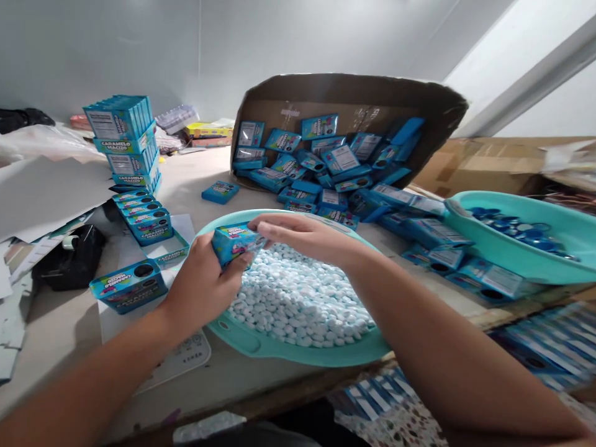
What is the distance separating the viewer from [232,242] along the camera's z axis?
0.205 metres

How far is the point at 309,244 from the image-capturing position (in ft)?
0.767

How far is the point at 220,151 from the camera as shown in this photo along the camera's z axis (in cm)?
88.3

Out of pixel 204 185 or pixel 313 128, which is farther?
pixel 313 128

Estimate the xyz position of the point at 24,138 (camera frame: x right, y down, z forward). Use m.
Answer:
(-0.616, -0.277, 0.254)

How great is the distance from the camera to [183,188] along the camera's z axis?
1.780 ft

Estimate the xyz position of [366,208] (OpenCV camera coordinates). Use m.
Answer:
(0.163, -0.054, 0.657)

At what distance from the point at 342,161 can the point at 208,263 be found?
0.632 metres

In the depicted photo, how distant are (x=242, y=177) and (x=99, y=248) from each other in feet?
1.649

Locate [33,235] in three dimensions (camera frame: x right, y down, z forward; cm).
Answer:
(-43.0, 2.7, 18.9)

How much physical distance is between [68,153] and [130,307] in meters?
0.516

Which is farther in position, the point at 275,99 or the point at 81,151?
the point at 275,99

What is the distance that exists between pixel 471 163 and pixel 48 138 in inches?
69.19

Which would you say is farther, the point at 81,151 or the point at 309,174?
the point at 309,174

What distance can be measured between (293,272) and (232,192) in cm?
34.9

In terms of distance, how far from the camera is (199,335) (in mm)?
248

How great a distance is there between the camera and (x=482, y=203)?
0.771 m

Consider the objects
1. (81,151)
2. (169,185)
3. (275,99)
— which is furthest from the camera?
(275,99)

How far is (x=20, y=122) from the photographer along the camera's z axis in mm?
357

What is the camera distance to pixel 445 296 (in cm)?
52.4

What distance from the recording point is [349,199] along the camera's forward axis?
694 millimetres

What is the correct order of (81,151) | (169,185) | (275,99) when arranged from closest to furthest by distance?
(81,151) → (169,185) → (275,99)

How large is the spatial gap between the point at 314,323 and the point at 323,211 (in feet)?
1.282
